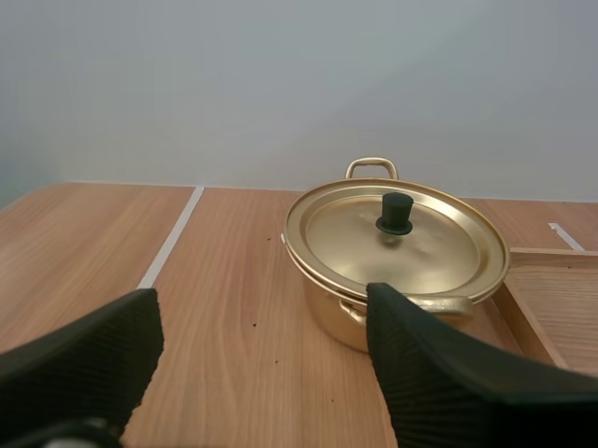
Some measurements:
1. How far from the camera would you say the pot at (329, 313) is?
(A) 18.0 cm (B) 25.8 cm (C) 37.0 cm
(B) 25.8 cm
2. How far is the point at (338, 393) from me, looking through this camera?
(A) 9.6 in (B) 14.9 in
(A) 9.6 in
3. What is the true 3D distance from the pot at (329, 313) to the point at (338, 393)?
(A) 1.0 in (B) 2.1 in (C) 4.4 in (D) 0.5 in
(B) 2.1 in
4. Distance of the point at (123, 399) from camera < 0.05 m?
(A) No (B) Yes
(A) No
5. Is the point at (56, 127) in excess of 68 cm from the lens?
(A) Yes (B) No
(B) No
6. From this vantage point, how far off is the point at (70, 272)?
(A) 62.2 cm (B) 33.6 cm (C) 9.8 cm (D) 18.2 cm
(B) 33.6 cm
